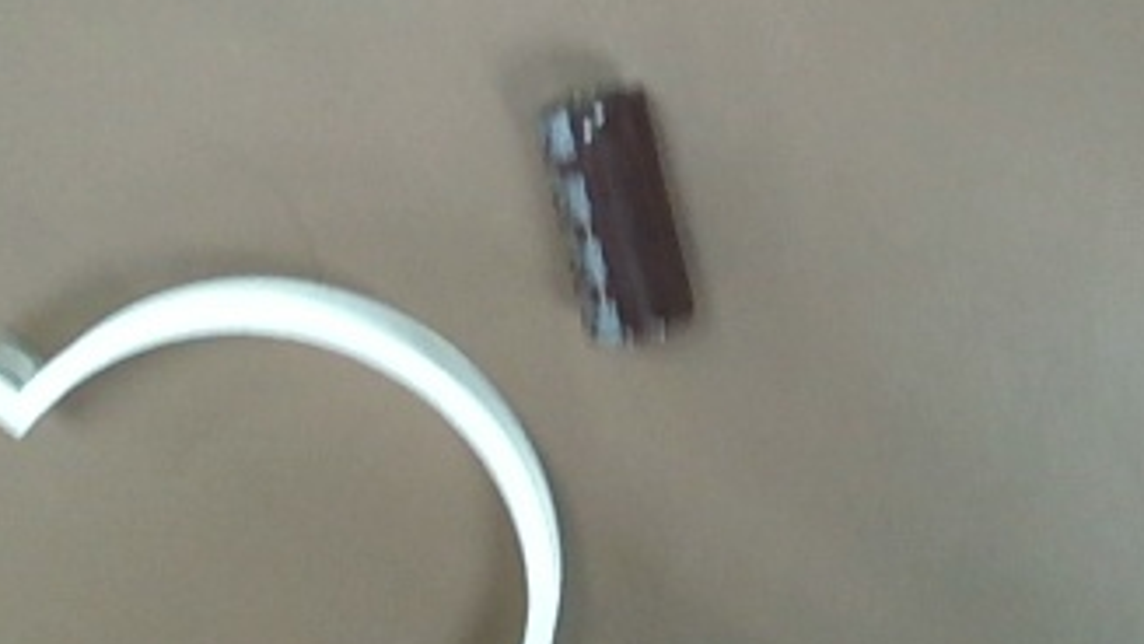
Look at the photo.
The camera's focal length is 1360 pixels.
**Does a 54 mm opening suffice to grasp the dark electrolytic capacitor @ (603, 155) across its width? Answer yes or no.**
yes

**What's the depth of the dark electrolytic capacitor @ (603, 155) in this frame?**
333 mm

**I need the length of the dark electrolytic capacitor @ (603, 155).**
64 mm

